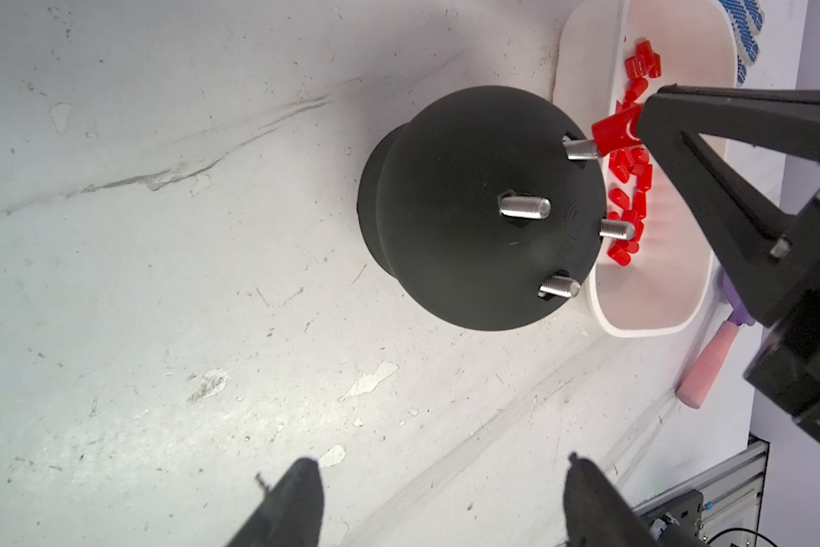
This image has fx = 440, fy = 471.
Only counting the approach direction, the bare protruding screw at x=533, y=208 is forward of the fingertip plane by 9.4 centimeters.
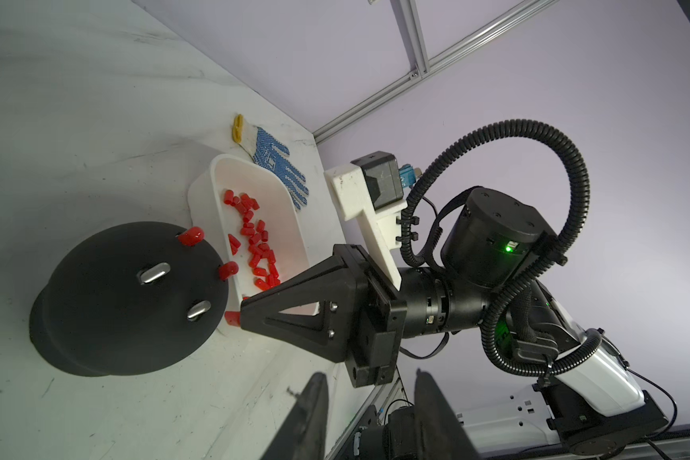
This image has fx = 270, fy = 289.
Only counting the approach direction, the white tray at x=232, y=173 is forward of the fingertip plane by 35.2 centimeters.
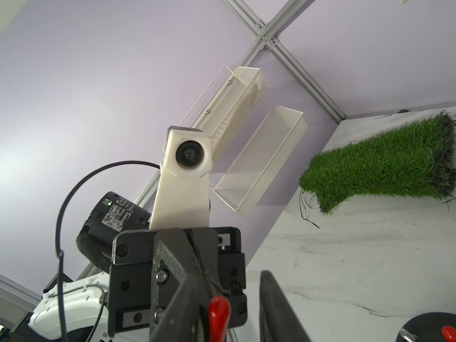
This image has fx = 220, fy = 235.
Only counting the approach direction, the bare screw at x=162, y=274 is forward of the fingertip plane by 3.2 centimeters.
